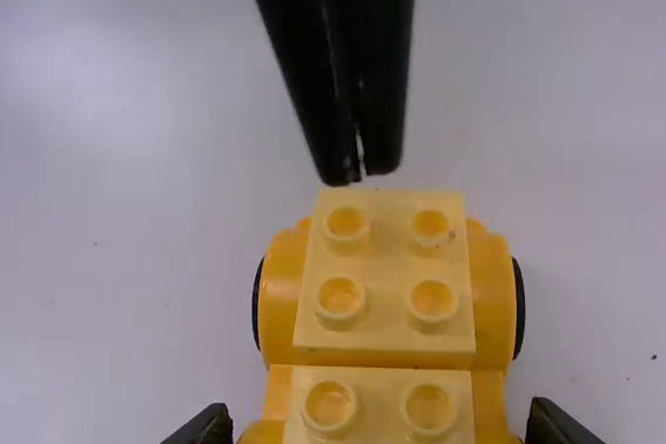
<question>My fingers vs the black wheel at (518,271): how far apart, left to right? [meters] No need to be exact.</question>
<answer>Right 0.03 meters</answer>
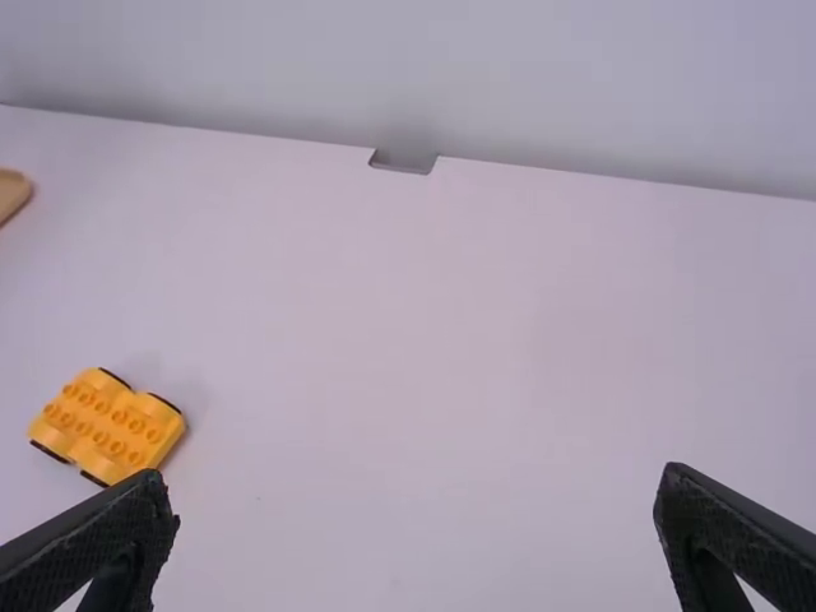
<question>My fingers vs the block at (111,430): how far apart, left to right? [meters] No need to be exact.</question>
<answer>Left 0.19 meters</answer>
